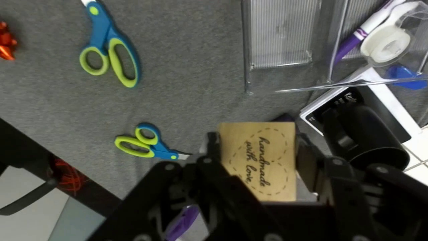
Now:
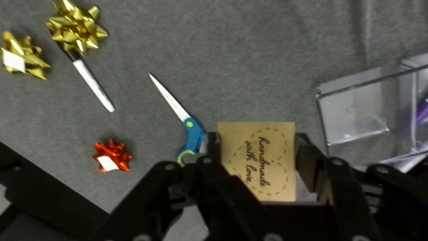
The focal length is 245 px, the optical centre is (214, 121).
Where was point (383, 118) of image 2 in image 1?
[310, 47]
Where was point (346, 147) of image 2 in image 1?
[268, 74]
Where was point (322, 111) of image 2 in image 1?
[251, 26]
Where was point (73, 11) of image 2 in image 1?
out of view
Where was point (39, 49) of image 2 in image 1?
out of view
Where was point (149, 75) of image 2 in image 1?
out of view
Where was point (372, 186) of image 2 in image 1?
on the gripper
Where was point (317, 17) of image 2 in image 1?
out of view
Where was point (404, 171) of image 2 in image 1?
[316, 108]
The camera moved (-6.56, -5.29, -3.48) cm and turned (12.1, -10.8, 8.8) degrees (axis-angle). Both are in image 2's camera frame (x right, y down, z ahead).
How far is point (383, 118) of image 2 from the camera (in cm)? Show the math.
Same point in image 1: (310, 47)
Lens distortion: small
With the camera's turn undone = (310, 47) rotated by (-12.1, 10.8, -8.8) degrees = (352, 79)
Disparity in y = 79 - 118 = -39 px
Pixels from centre = 79 - 121 = -42 px
Depth = (focal length * move down - pixels from centre * move ahead) / disparity = (245 * (-5.29) - (-42) * (-3.48)) / (-39) = (-1296.05 - 146.16) / (-39) = -1442.21 / (-39) = 37.0 cm
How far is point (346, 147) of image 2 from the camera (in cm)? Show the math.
Same point in image 1: (268, 74)
Lens distortion: small
With the camera's turn undone = (268, 74) rotated by (-12.1, 10.8, -8.8) degrees = (313, 113)
Disparity in y = 113 - 147 = -34 px
Pixels from centre = 113 - 121 = -8 px
Depth = (focal length * move down - pixels from centre * move ahead) / disparity = (245 * (-5.29) - (-8) * (-3.48)) / (-34) = (-1296.05 - 27.84) / (-34) = -1323.89 / (-34) = 38.9 cm
